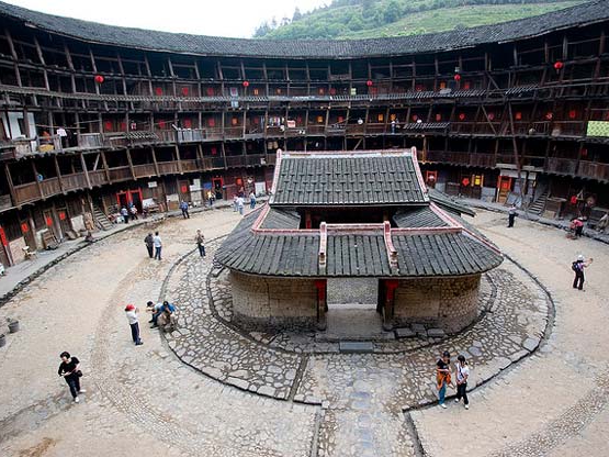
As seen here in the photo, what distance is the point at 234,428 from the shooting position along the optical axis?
1196cm

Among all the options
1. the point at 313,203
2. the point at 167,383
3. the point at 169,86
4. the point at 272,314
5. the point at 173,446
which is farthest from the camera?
the point at 169,86

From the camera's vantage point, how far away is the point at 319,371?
14.2 metres

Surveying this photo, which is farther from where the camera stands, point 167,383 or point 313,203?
point 313,203

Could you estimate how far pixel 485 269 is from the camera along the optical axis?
14.5 meters

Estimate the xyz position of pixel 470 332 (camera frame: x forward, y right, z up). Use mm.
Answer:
(16243, 7321, -4573)

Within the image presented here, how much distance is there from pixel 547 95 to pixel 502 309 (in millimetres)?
24650

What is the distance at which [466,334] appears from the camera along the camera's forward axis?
16110 millimetres

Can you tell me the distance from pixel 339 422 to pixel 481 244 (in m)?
9.46

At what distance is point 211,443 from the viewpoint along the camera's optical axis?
11.5 m

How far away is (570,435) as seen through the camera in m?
11.0

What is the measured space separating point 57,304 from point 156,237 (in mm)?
7068

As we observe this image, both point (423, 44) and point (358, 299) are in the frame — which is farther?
point (423, 44)

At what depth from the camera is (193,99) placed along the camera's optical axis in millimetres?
40110

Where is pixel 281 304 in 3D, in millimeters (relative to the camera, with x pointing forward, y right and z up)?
(16505, -996, -3350)

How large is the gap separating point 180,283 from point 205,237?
852 centimetres

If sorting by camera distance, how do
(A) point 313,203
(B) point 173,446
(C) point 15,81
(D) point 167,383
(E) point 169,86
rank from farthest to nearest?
(E) point 169,86 → (C) point 15,81 → (A) point 313,203 → (D) point 167,383 → (B) point 173,446

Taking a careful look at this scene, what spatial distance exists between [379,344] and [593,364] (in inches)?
323

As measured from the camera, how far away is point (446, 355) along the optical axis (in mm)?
12171

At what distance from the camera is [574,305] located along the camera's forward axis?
60.3ft

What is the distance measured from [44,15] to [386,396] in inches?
1585

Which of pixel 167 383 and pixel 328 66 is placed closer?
pixel 167 383

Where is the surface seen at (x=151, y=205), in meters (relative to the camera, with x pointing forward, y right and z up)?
(39.08, -15.61, 2.31)
